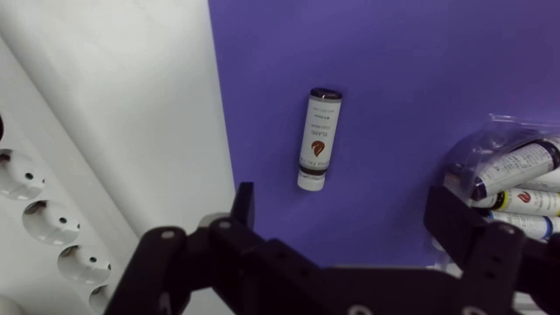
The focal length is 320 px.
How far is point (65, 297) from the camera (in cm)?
31.2
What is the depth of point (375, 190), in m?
0.29
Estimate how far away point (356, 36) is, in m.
0.24
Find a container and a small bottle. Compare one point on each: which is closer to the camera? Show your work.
Container: pixel (491, 127), depth ≈ 26.8 cm
Small bottle: pixel (320, 135), depth ≈ 24.0 cm
Depths: 24.0 < 26.8
Closer: small bottle
